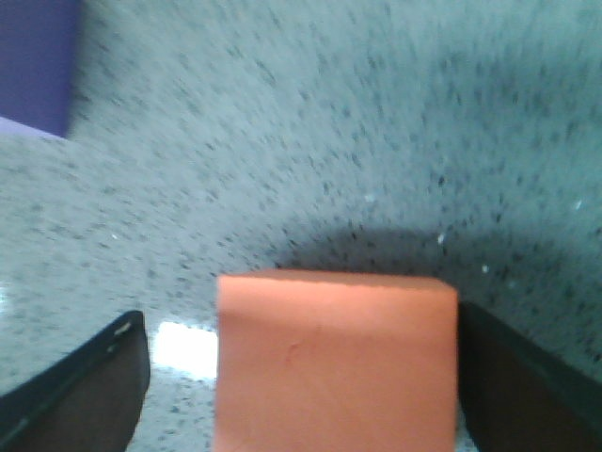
To come in line with the gripper, should the purple cube at (39,65) be moved right or left in this photo?
[A] right
[B] left
A
With a forward move of 51 mm, do the fingertips end up beyond where they'd be level with the purple cube at (39,65)?
[A] No
[B] Yes
A
Find the purple cube at (39,65) in the image. Is the orange cube at (336,363) to the right or left of it?
[A] right
[B] left
A
Toward the purple cube at (39,65), does the orange cube at (336,363) need to move up or down in the image?
[A] up
[B] down
A
compared to the purple cube at (39,65), is the orange cube at (336,363) closer to or farther from the camera?
[A] farther
[B] closer
B
